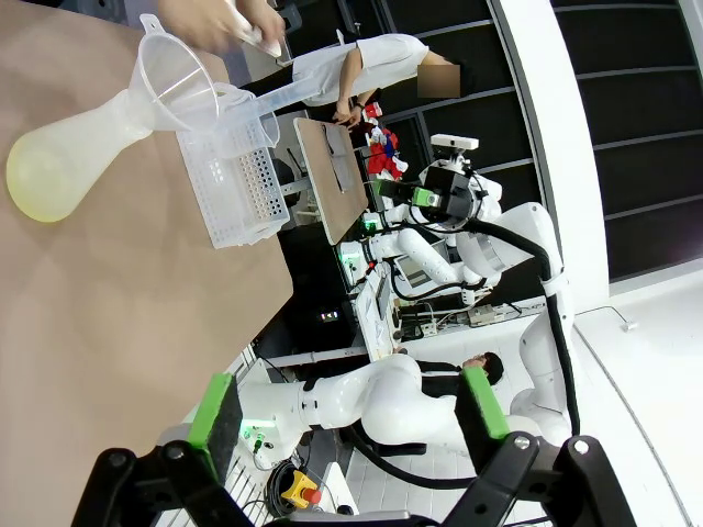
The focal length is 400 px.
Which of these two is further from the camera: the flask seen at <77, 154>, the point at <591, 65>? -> point at <591, 65>
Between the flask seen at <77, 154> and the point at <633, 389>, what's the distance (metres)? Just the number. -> 3.97
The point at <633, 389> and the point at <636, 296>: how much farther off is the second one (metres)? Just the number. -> 1.16
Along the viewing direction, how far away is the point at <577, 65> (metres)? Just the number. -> 3.50
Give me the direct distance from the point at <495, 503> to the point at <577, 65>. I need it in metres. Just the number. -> 4.84
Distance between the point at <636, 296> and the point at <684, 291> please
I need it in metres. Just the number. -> 0.73
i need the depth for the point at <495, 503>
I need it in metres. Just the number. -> 0.08
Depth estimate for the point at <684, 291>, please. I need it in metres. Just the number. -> 3.72
